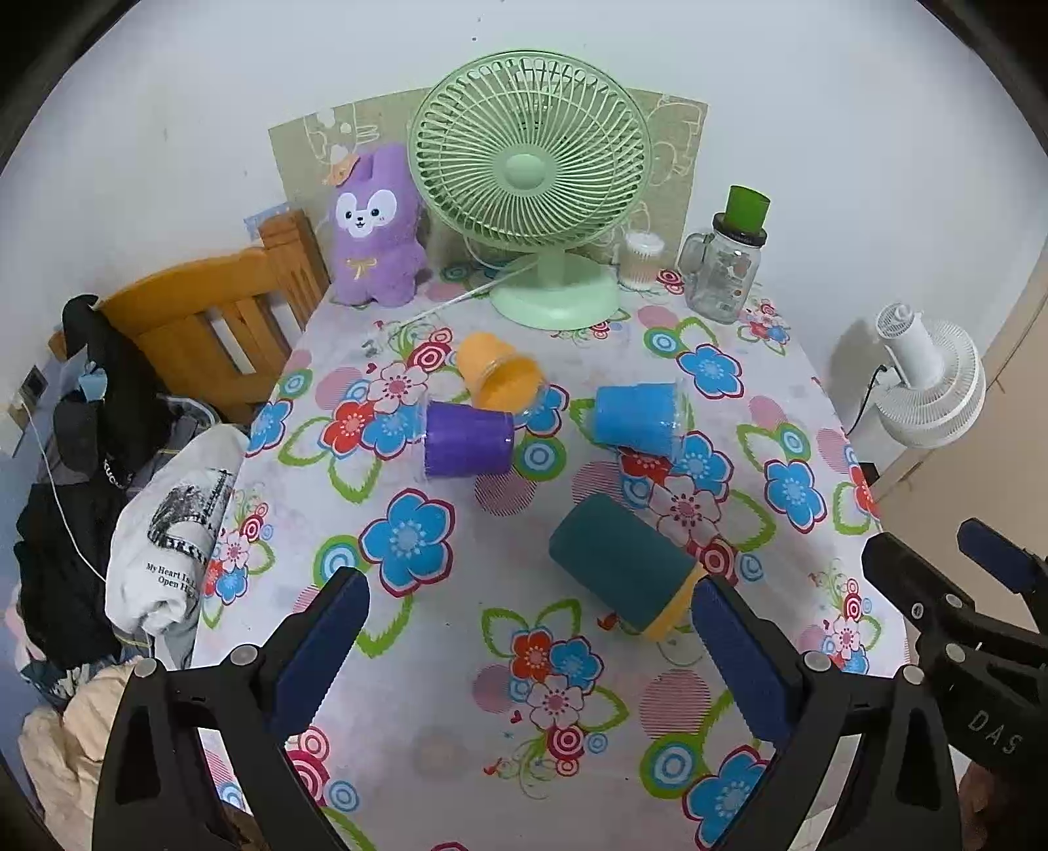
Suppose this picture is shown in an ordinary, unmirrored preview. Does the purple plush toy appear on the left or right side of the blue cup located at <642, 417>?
left

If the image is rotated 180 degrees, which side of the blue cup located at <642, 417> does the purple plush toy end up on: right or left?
right

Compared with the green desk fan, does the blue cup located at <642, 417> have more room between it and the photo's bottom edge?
no

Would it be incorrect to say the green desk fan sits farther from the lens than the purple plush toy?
yes

